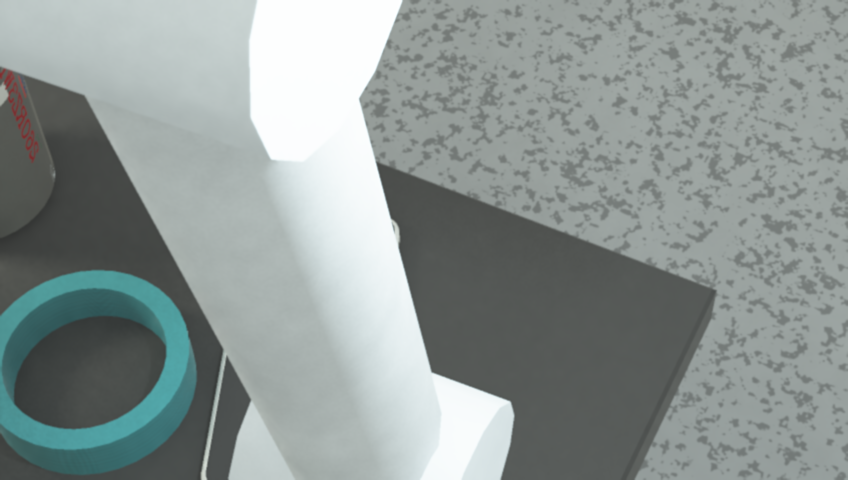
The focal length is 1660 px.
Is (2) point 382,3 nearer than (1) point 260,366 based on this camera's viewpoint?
Yes

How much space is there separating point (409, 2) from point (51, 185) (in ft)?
3.489

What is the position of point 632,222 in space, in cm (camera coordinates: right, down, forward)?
(21.0, -1.8, 167.9)

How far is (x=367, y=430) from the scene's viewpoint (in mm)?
457

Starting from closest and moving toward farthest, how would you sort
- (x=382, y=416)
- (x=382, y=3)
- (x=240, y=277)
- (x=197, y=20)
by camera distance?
(x=197, y=20) < (x=382, y=3) < (x=240, y=277) < (x=382, y=416)

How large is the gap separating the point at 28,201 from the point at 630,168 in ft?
3.230

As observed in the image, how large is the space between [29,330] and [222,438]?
0.111 m

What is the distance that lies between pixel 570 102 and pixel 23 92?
1043mm

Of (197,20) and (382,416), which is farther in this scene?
(382,416)

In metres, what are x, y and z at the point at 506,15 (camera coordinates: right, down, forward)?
(0.092, -0.249, 1.849)

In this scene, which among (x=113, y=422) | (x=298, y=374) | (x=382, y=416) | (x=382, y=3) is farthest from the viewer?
(x=113, y=422)

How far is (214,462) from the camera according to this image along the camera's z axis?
2.457 ft

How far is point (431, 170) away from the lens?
1.726 meters

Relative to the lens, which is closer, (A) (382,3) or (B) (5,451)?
(A) (382,3)

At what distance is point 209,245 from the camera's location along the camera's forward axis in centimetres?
35.2

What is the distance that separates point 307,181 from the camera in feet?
1.105

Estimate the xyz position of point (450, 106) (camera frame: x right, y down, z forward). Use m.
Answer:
(0.028, -0.142, 1.775)

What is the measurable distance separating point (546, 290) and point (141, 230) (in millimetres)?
205

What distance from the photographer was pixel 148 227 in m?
0.837

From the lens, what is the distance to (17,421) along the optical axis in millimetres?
746

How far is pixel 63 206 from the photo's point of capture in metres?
0.846

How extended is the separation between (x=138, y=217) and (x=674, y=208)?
3.069ft

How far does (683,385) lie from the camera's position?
156.7 centimetres
